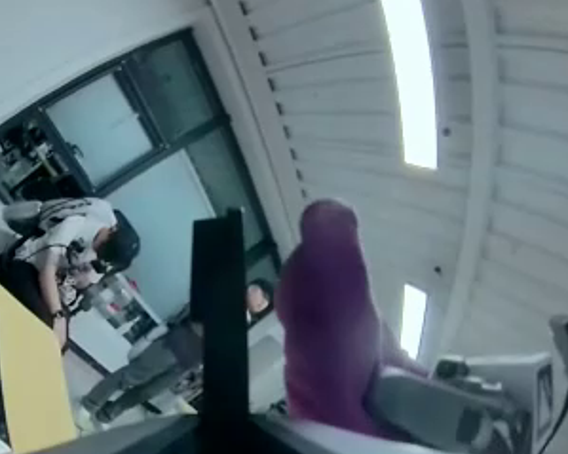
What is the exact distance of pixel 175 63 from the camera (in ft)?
8.023

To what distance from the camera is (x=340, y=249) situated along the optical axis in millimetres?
132

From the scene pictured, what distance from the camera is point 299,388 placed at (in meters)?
0.122

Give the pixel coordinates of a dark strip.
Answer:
(219, 430)

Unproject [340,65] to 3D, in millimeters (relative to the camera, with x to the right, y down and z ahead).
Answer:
(441, -1167, 2048)

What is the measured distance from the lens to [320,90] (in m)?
2.313

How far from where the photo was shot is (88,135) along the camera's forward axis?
80.10 inches

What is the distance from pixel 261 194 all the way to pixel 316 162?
2.612ft

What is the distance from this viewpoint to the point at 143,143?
7.842 ft

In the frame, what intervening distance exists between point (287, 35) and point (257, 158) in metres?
1.197

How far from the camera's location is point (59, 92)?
1743mm

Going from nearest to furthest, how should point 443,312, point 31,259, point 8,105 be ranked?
1. point 31,259
2. point 8,105
3. point 443,312

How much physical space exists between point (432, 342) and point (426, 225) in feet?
4.552

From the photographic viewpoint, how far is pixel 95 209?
1.367 m

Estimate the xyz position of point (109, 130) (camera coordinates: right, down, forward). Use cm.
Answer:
(-143.9, -89.1, 214.9)

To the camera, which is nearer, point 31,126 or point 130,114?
point 31,126

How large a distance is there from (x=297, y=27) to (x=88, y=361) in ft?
11.396

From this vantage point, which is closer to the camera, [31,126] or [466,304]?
[31,126]
